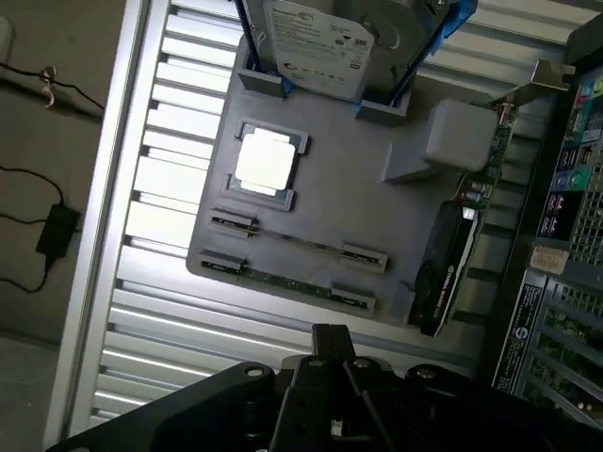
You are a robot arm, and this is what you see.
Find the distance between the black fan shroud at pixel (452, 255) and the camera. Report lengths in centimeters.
I'd say 23.7 cm.
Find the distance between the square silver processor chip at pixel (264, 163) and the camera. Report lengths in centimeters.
I'd say 29.5 cm.
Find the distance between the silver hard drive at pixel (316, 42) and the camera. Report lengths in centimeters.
I'd say 21.4 cm.
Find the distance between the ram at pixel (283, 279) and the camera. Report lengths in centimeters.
I'd say 31.5 cm.
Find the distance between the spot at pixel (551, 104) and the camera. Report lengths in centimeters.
I'd say 29.6 cm.
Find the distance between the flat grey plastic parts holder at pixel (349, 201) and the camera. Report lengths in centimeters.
I'd say 30.8 cm.
